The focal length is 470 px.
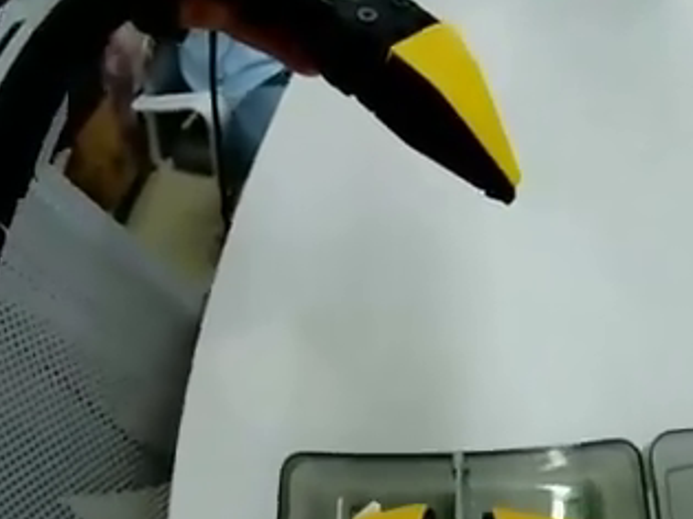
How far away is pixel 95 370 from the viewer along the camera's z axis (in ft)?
0.681

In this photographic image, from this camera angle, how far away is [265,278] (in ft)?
0.834

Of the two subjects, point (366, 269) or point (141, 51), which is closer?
point (366, 269)

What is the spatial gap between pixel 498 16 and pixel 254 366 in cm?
39.4

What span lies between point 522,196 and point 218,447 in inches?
8.05

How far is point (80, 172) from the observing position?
4.502 ft

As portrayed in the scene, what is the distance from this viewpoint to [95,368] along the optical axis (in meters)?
0.208

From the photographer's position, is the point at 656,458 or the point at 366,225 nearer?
the point at 656,458

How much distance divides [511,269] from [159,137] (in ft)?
3.357

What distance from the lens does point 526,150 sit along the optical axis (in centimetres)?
26.8

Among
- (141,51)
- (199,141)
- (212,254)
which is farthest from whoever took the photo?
(212,254)

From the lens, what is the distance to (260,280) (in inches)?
9.98

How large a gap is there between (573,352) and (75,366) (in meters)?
0.236

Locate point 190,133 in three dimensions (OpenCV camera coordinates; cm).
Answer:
(-39.7, -31.1, 108.5)

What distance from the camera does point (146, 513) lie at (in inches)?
8.02

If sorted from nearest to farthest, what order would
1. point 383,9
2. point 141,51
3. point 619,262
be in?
point 383,9 < point 619,262 < point 141,51

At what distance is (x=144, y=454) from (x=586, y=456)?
210 mm

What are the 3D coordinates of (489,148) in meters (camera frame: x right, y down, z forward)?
(0.033, -0.027, 0.106)

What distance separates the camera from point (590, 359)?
0.582 ft

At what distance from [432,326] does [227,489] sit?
12.0 centimetres

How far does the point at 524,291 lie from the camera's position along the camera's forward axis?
20.7 centimetres

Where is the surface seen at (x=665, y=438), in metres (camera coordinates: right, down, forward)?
(0.100, 0.058, 0.116)

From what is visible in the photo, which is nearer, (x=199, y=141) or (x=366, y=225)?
(x=366, y=225)
